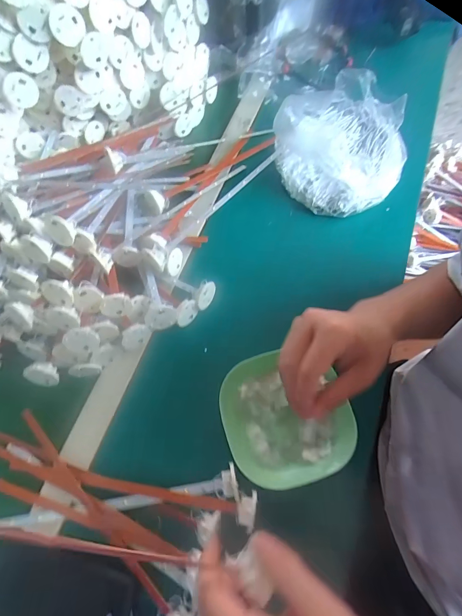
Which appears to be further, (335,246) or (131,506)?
(335,246)

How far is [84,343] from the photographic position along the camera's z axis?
15.59 inches

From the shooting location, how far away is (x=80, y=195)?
0.472 meters

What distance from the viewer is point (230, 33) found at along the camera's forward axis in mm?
610

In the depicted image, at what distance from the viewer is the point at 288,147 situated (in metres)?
0.538

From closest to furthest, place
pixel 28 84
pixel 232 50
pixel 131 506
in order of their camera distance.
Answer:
pixel 131 506 → pixel 28 84 → pixel 232 50

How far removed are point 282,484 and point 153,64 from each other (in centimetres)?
63.4

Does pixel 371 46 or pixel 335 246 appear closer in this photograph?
pixel 335 246

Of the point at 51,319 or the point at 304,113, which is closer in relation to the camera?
the point at 51,319

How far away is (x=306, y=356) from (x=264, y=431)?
15.3 cm

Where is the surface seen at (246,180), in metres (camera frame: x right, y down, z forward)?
(0.023, -0.193, 0.510)

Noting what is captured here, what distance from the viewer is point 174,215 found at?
19.60 inches

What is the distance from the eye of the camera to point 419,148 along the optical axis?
22.19 inches

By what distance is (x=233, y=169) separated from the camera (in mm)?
548

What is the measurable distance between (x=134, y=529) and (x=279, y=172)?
1.672ft

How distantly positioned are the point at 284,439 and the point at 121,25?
59.5 centimetres

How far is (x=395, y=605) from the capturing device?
0.423 m

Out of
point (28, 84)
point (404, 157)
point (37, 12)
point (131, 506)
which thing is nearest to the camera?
point (131, 506)

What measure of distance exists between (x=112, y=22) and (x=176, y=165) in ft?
0.641

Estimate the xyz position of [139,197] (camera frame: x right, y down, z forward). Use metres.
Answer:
(-0.140, -0.170, 0.520)

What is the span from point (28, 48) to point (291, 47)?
452 millimetres

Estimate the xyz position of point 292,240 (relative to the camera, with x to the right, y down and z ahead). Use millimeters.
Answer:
(95, -104, 523)

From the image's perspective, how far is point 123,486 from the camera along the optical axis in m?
0.372
